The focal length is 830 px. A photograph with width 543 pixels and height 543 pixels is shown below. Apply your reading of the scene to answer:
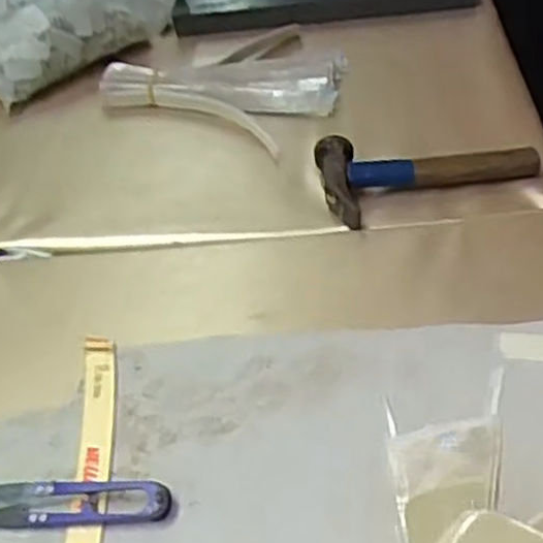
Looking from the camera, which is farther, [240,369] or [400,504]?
[240,369]

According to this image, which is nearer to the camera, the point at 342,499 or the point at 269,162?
the point at 342,499

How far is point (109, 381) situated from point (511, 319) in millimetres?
235

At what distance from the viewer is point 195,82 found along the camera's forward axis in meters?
0.710

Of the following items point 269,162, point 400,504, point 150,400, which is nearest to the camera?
point 400,504

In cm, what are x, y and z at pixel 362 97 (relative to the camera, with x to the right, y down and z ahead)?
(7.9, -15.1, 71.4)

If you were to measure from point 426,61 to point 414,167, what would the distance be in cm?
19.3

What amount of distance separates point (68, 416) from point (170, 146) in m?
0.280

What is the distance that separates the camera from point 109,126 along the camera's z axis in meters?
0.716

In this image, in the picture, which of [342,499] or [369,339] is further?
[369,339]

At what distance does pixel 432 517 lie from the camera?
0.389m

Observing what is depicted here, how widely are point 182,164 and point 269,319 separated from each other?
0.203 m

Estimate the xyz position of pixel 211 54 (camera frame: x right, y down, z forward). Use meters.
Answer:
(-0.058, -0.210, 0.803)

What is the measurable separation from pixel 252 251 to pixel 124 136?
20.2 centimetres

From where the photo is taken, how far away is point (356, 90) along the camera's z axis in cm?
71.8

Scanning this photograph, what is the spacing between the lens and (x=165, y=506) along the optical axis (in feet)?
1.328

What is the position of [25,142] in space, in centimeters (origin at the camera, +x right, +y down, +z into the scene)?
(-20.2, -10.6, 69.6)

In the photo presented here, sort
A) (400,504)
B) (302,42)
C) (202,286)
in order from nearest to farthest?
(400,504), (202,286), (302,42)

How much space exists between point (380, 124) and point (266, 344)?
29.4cm

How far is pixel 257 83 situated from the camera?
709mm

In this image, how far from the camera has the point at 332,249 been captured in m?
0.555

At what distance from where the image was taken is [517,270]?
1.633 feet

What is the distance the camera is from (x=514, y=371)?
0.451 metres
